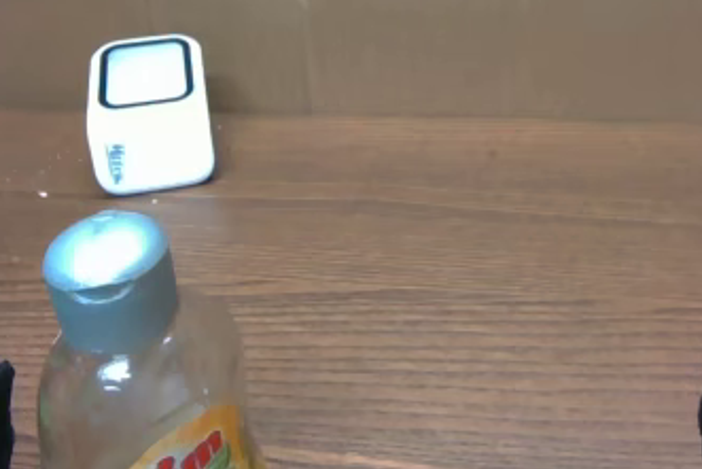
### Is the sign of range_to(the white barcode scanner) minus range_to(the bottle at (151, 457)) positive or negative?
positive

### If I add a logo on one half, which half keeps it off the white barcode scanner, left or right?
right

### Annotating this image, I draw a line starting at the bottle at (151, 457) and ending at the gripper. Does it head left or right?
right

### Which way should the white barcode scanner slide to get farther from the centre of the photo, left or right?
left

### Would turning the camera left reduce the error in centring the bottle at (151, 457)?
yes

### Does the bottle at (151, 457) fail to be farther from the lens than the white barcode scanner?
yes

